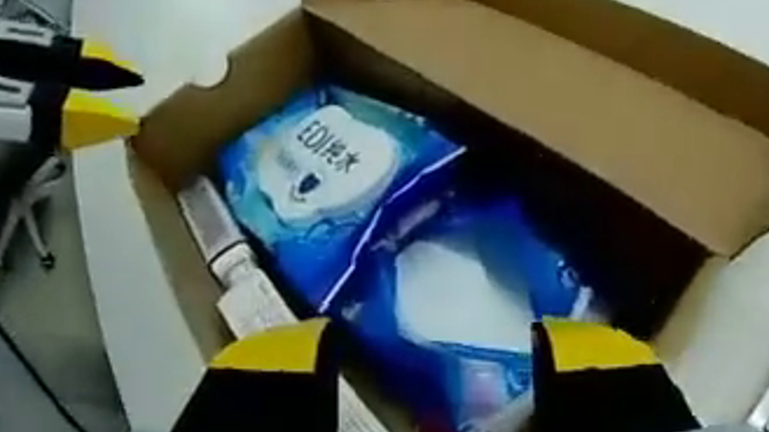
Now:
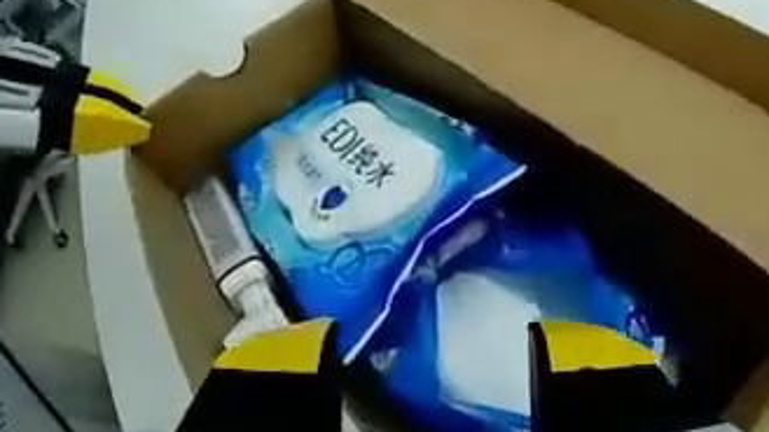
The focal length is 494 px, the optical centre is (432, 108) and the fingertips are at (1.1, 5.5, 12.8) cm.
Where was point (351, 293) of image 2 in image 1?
[322, 257]
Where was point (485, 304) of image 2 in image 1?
[437, 266]
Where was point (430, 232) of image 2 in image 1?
[387, 202]
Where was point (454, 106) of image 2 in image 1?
[410, 103]
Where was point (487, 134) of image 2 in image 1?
[435, 122]
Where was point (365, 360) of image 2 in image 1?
[336, 312]
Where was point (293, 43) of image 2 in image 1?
[271, 56]
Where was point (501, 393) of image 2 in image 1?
[450, 331]
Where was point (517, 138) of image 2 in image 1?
[461, 125]
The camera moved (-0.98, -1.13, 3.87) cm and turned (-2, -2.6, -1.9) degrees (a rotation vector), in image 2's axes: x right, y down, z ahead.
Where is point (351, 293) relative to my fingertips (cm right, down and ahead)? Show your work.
Same point in image 1: (322, 257)
Lens distortion: small
With the camera's turn undone = (322, 257) rotated by (2, 2.6, 1.9) degrees = (342, 234)
Parallax in y = 234 − 293 = -59 px
Pixels from centre = 234 − 108 = 126 px
Depth = (focal length × move down − pixels from centre × move ahead) / parallax = (494 × (-1.13) − 126 × 3.87) / (-59) = (-558.22 − 487.62) / (-59) = -1045.84 / (-59) = 17.7 cm
Right of the camera ≈ -3.1 cm
Down from the camera ≈ 7.1 cm
Offset = (right, down, depth) − fingertips = (-3.1, 7.1, 17.7) − (1.1, 5.5, 12.8) = (-4.2, 1.6, 4.9) cm
If I closed now, would that point be between the fingertips? no
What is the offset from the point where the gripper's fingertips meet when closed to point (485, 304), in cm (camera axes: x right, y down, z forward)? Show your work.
Same point in image 1: (437, 266)
Lens distortion: too large to triangulate
Estimated depth ≈ 16.6 cm
Right of the camera ≈ 1.9 cm
Down from the camera ≈ 7.0 cm
Offset = (right, down, depth) − fingertips = (1.9, 7.0, 16.6) − (1.1, 5.5, 12.8) = (0.8, 1.5, 3.8) cm
If I closed now, would that point be between the fingertips? no
